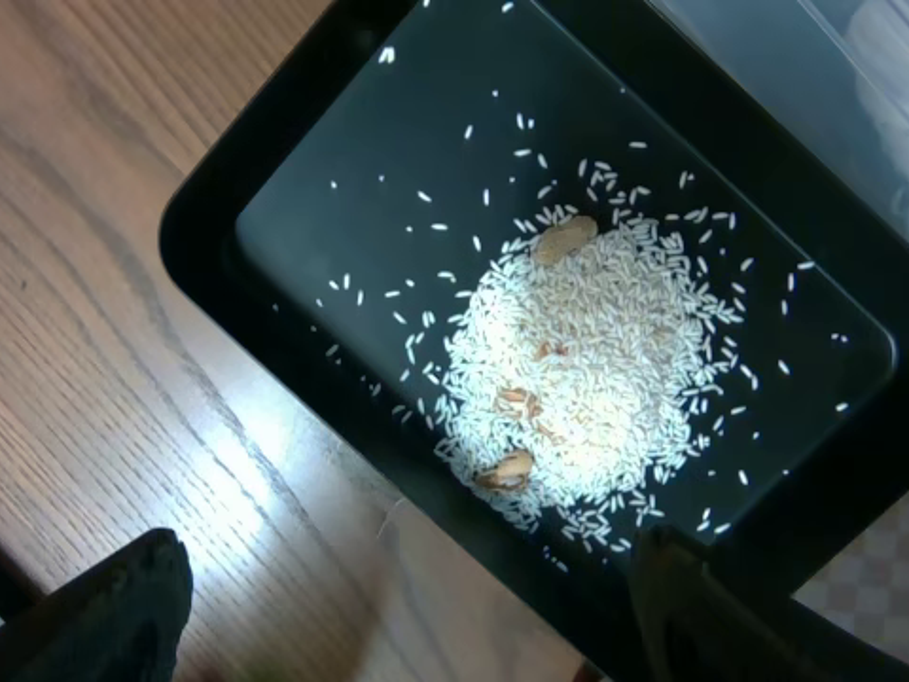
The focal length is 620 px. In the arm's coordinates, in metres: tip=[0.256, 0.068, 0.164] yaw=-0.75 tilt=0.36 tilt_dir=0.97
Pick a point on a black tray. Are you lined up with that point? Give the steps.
Black tray: at (586, 65)
Going straight down, the gripper lands at: (424, 381)
Offset right in the picture: about 0.063 m
Offset up in the picture: about 0.131 m
Picture right, in the arm's axes = (cos(yaw), sin(yaw)) = (cos(-0.75), sin(-0.75)) = (0.732, -0.682)
Picture up, in the arm's axes = (-sin(yaw), cos(yaw)) = (0.682, 0.732)
Move = offset right * picture right + offset up * picture up = 0.063 * (0.732, -0.682) + 0.131 * (0.682, 0.732) = (0.135, 0.053) m
Goal = tip + move = (0.256, 0.068) + (0.135, 0.053) = (0.391, 0.121) m
Distance to move = sqrt(0.135^2 + 0.053^2) = 0.145 m
Lined up (within 0.02 m)? 0.145 >= 0.02, so no
